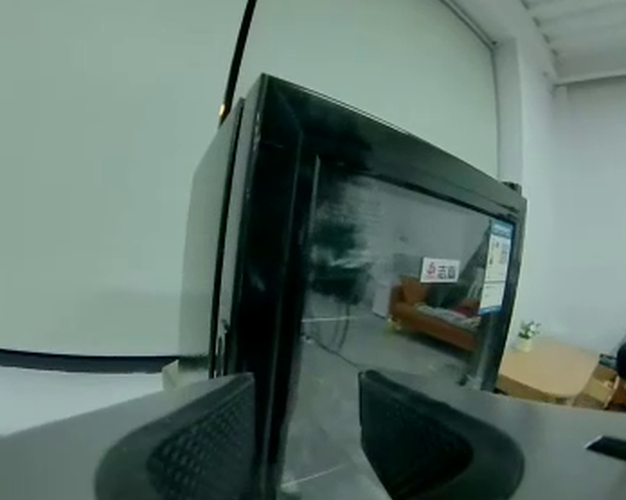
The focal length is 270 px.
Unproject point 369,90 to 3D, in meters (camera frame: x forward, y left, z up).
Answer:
(1.057, -0.248, 0.685)

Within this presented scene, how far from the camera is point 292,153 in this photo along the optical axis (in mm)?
144

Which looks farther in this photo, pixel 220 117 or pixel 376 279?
pixel 220 117

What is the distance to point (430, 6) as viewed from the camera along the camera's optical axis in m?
1.211

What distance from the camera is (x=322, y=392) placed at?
172 millimetres

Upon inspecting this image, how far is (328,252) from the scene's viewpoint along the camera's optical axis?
165 mm

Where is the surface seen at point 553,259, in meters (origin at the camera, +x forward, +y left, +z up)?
(2.025, -2.181, -0.101)

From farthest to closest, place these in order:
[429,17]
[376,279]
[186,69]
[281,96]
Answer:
[429,17] → [186,69] → [376,279] → [281,96]

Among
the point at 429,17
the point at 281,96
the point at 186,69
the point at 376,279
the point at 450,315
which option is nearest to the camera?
the point at 281,96

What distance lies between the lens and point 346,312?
0.156 metres

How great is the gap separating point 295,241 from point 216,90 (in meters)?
0.842

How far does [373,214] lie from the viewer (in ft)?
0.594

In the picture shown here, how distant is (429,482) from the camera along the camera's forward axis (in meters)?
0.058

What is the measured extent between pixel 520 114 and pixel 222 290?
2.203 meters

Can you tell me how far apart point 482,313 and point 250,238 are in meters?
0.279

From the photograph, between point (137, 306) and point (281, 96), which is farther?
point (137, 306)

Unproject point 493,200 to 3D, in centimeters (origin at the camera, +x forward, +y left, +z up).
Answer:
(26.4, -19.7, 5.3)

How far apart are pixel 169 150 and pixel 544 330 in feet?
10.070

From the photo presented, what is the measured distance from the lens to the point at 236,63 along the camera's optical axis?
0.782 m

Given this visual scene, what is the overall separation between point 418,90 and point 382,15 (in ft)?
1.367

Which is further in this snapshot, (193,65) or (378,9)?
(378,9)

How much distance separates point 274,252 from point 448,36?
1.934 meters

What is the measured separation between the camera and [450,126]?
133.7 centimetres
